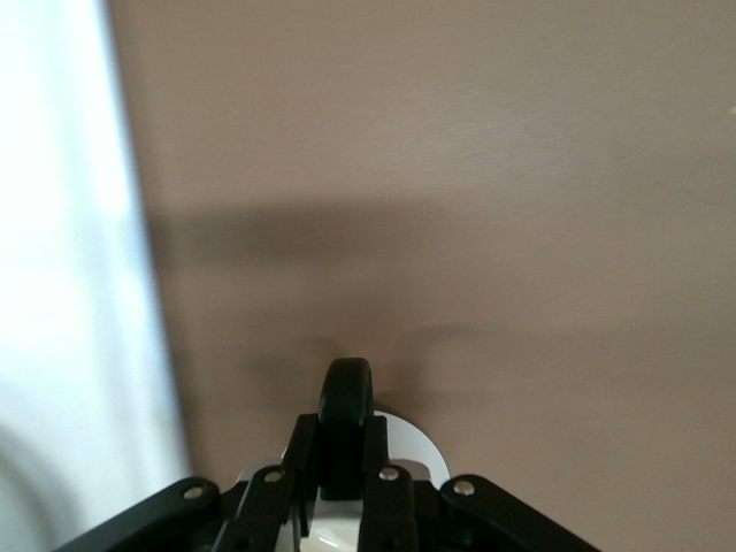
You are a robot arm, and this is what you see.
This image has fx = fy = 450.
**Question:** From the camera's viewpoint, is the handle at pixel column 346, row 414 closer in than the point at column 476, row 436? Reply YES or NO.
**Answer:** YES

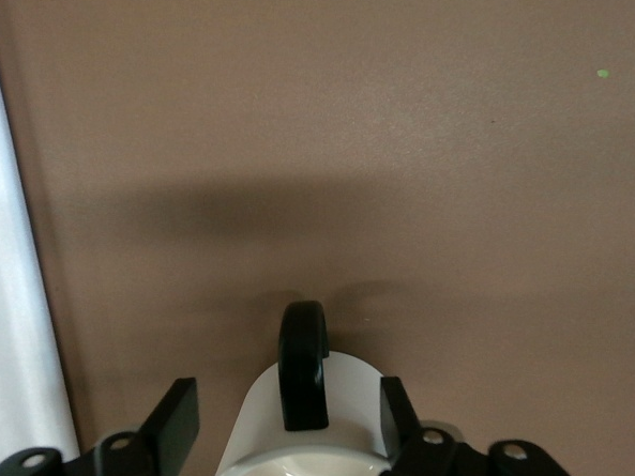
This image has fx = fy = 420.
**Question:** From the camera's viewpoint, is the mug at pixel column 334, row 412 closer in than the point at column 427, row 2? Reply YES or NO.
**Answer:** YES

